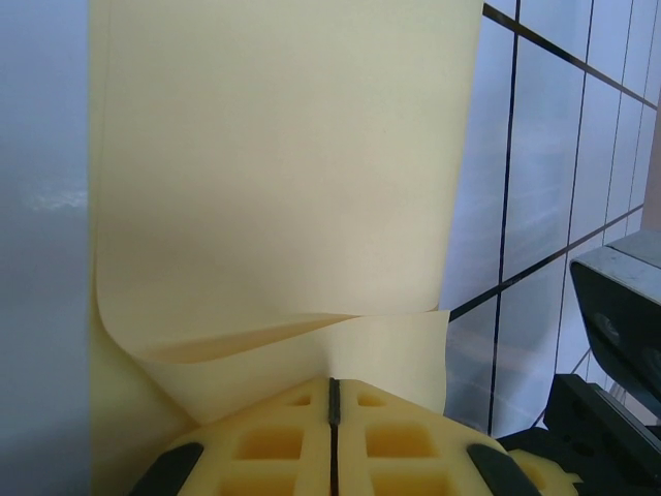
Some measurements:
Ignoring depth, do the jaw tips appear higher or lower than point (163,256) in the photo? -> Lower
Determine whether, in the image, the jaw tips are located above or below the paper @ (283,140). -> Below
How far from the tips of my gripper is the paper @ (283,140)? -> Approximately 58 millimetres
